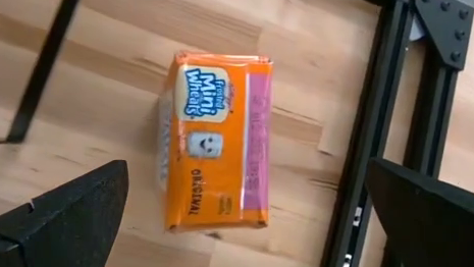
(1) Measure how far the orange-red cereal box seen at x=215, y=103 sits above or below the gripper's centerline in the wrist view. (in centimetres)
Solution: Up by 1.4 cm
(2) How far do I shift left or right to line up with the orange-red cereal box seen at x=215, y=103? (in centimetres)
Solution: Left by 1.2 cm
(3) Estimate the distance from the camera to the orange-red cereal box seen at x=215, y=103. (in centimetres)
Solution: 13.2 cm
